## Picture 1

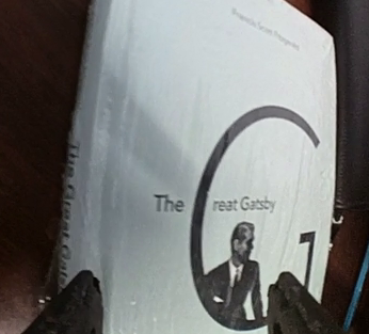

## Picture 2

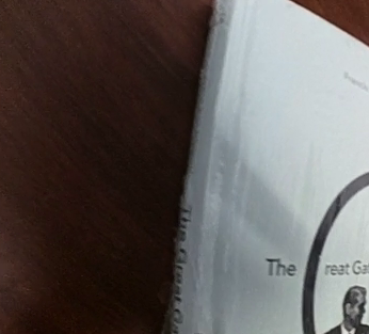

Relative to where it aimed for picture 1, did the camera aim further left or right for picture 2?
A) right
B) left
B
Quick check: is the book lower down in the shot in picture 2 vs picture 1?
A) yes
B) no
A
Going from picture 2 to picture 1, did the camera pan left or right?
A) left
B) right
B
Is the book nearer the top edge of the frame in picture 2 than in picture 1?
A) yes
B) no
B
